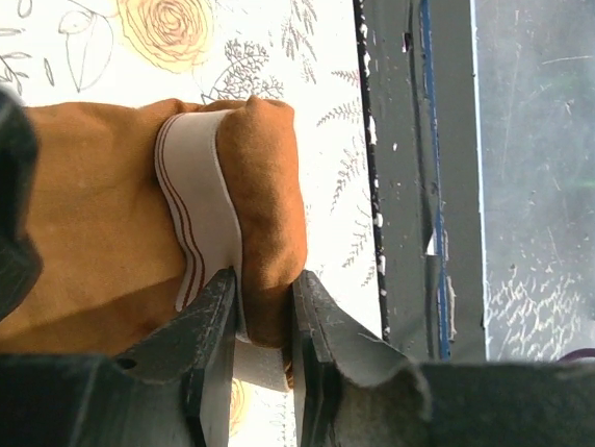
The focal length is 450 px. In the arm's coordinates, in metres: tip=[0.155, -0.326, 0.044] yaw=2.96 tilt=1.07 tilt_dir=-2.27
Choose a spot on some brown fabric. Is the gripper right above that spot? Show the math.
Brown fabric: pixel (93, 231)
Where the gripper would land: (211, 272)
Gap right in the picture ≈ -0.048 m
Gap up in the picture ≈ 0.017 m
Picture right, in the arm's axes = (cos(yaw), sin(yaw)) = (cos(2.96), sin(2.96)) = (-0.984, 0.181)
Picture up, in the arm's axes = (-sin(yaw), cos(yaw)) = (-0.181, -0.984)
Move = gap right × picture right + gap up × picture up = -0.048 × (-0.984, 0.181) + 0.017 × (-0.181, -0.984) = (0.044, -0.025) m
Goal = tip + move = (0.155, -0.326) + (0.044, -0.025) = (0.199, -0.351) m
Distance to move = √(0.044² + (-0.025)²) = 0.051 m
Lined up (within 0.02 m)? 0.051 ≥ 0.02, so no
